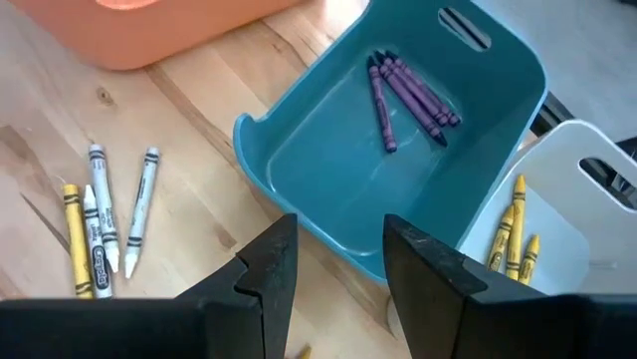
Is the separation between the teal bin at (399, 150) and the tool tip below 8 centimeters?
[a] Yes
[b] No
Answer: [b]
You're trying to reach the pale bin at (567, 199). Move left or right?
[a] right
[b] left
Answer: [a]
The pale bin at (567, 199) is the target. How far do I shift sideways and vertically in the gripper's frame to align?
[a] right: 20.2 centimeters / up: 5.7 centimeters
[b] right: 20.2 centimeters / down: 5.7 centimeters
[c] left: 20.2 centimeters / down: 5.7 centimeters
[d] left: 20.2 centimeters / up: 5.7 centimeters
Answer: [b]
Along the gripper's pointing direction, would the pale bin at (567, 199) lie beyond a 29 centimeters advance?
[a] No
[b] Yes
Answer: [a]
